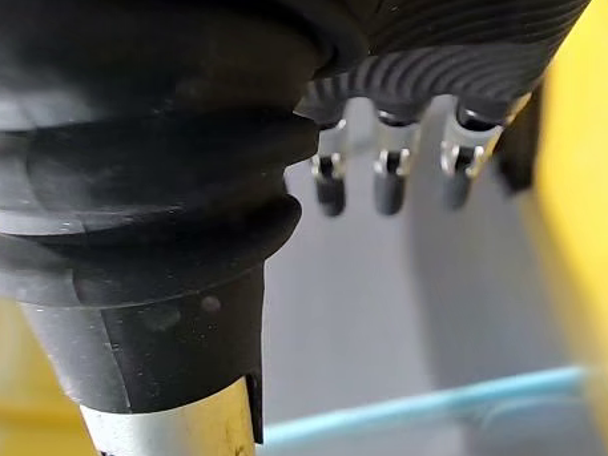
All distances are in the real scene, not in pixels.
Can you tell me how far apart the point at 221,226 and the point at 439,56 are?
70 millimetres

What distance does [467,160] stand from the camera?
0.167m

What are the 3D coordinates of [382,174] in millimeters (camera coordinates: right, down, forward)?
(36, -24, 183)

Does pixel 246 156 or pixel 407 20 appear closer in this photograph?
pixel 246 156

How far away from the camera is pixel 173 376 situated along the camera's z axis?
0.243 feet

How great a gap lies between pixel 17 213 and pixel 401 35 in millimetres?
78

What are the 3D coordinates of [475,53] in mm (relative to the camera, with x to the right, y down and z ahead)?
(41, -42, 98)

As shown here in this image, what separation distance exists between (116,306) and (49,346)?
19 millimetres

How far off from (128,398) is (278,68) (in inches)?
2.50

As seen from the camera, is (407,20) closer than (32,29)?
No

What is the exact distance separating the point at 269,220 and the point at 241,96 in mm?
20

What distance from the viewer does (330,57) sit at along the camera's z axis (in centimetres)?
7.7

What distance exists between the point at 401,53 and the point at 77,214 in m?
0.077

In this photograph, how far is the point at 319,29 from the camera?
0.067 metres

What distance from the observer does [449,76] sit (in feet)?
0.350

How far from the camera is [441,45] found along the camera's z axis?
0.094 meters

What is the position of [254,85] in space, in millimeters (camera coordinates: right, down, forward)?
(-7, -21, 62)

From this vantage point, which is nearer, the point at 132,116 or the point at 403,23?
the point at 132,116

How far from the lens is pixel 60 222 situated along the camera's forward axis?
0.060m

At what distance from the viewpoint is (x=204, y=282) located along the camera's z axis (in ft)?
0.209

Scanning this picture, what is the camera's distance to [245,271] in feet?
0.227
